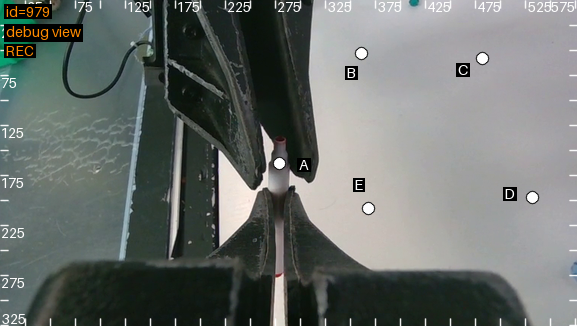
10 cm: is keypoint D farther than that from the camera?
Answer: yes
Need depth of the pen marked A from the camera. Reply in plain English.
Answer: Approximately 12.8 cm.
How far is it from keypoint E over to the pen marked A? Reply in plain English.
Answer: My estimate is 23.7 cm.
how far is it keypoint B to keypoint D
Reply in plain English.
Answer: That's roughly 25.5 cm.
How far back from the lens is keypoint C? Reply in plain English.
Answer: About 37.9 cm.
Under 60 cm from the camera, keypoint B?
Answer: yes
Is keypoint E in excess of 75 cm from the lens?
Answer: no
